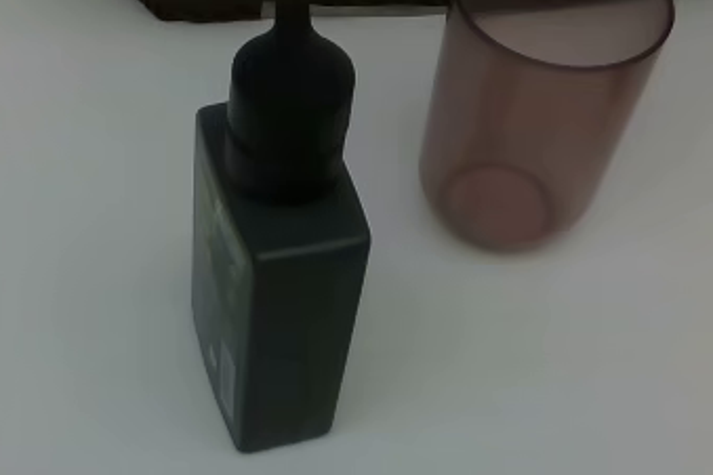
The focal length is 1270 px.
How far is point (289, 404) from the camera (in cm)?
39.3
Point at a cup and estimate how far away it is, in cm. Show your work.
Position in the image: (543, 87)
Edge pixels: (442, 46), (623, 131)
Size in pixels = sqrt((623 - 442)^2 + (131 - 46)^2) = 200 px
True size: about 6.5 cm
Distance = focal length * true size / size in pixels = 1270 * 6.5 / 200 = 41.3 cm
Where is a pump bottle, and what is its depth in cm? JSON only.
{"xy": [280, 288], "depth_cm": 34.2}
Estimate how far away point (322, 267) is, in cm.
33.9
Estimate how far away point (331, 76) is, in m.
0.323
